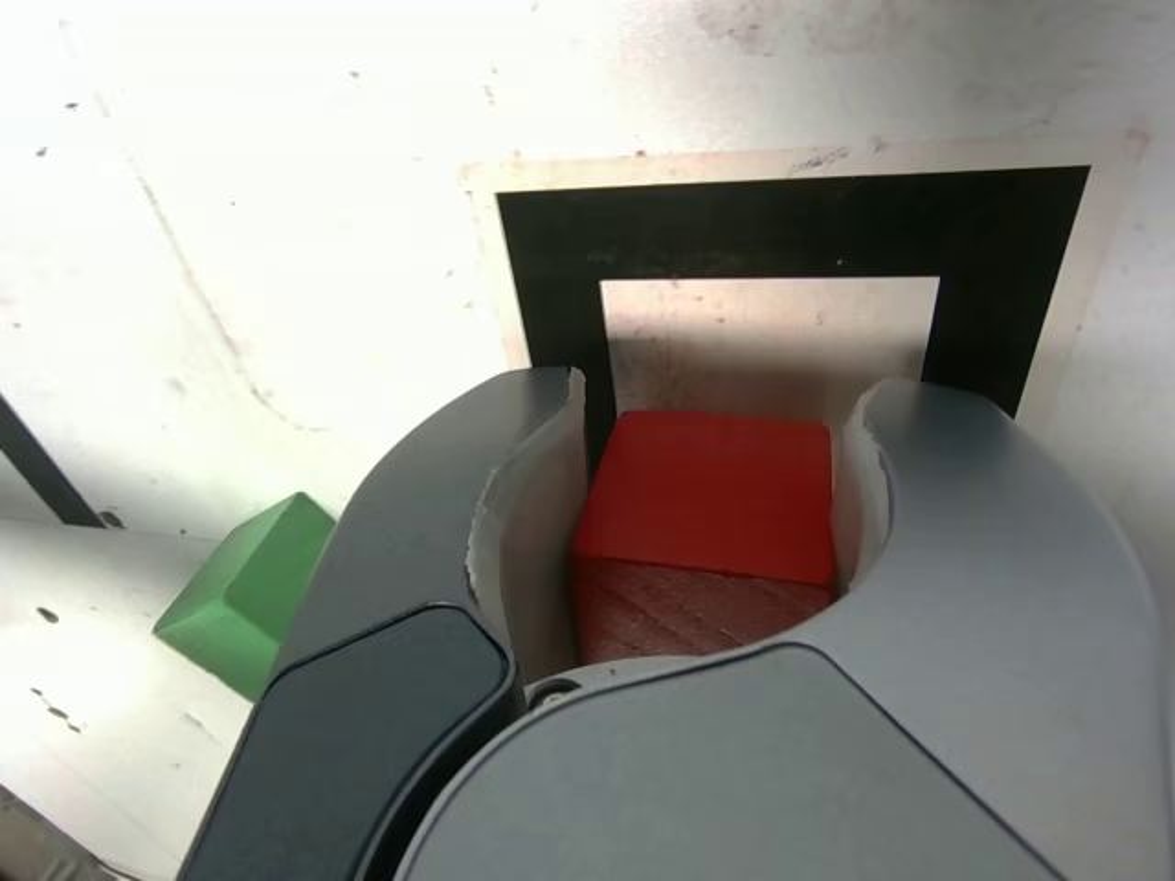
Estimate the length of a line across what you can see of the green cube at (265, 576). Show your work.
True size ~ 5.5 cm
Opposite edges: (202, 668), (315, 504)
Size in the image = sqrt((315 - 202)**2 + (668 - 504)**2) = 199 px
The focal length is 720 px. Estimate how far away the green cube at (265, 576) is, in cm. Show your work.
Depth = focal length * true size / size in the image = 720 * 5.5 / 199 = 19.9 cm
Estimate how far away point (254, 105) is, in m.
0.134
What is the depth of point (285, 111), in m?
0.133
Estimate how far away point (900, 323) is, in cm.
13.2
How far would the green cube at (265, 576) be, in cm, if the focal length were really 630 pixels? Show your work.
Depth = focal length * true size / size in the image = 630 * 5.5 / 199 = 17.4 cm
